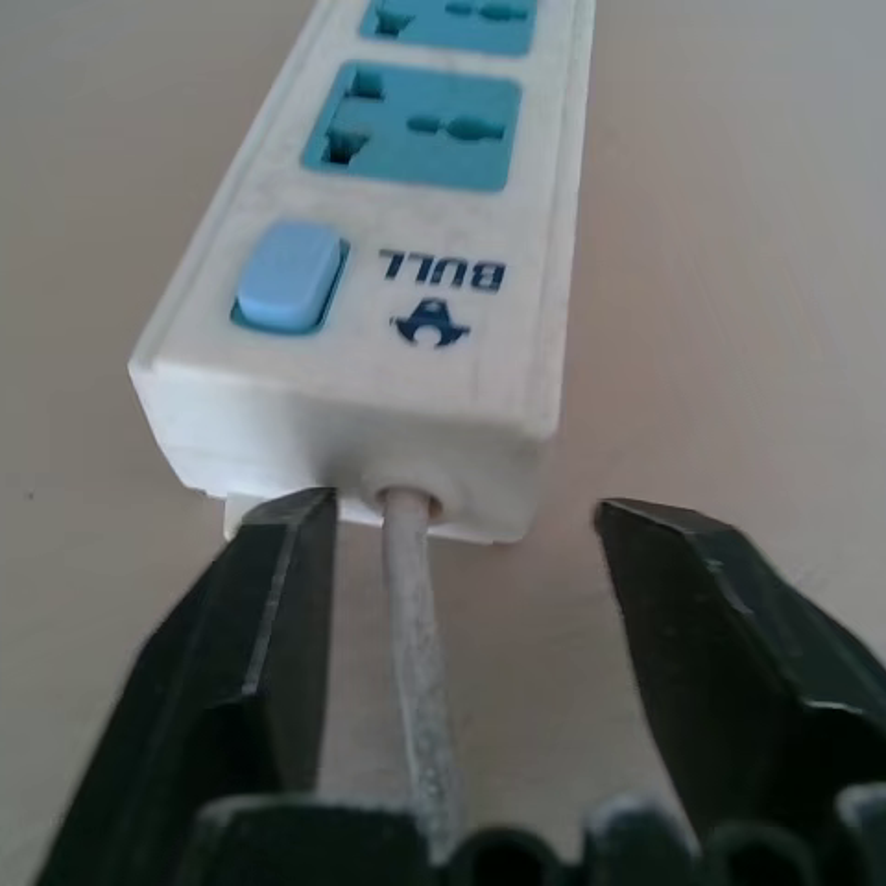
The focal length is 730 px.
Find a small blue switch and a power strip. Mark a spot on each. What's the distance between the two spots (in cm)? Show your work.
Small blue switch: at (294, 266), depth ≈ 10.4 cm
Power strip: at (355, 333), depth ≈ 10.2 cm
Offset across the image ≈ 1.3 cm
Depth offset = 10.4 - 10.2 = 0.2 cm
Total distance = sqrt(offset across the image^2 + depth offset^2) = sqrt(1.3^2 + 0.2^2) = 1.3 cm
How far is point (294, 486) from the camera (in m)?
0.116
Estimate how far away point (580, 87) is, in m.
0.142
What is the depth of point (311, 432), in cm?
10.4
